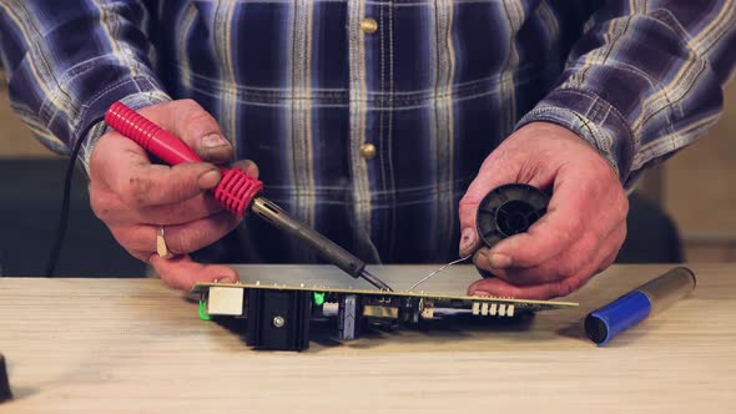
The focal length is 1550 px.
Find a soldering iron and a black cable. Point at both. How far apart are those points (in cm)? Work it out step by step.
Soldering iron: at (235, 190), depth ≈ 90.4 cm
Black cable: at (67, 198), depth ≈ 101.3 cm
Difference across the image ≈ 11.9 cm
Depth difference = 101.3 - 90.4 = 10.9 cm
Distance = √(difference across the image² + depth difference²) = √(11.9² + 10.9²) = 16.1 cm
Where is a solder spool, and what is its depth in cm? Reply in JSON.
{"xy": [509, 211], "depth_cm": 89.7}
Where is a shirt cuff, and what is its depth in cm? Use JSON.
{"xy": [589, 125], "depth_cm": 98.5}
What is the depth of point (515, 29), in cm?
108.9
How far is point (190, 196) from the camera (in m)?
0.906
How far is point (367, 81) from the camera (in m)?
1.075
